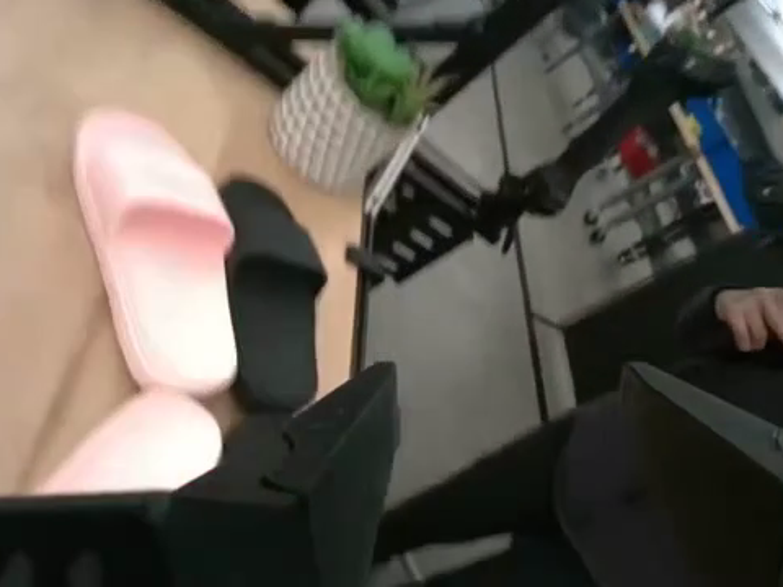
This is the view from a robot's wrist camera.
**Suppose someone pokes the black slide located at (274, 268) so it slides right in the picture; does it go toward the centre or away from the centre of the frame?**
toward the centre

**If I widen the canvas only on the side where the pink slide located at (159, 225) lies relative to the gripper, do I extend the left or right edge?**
left

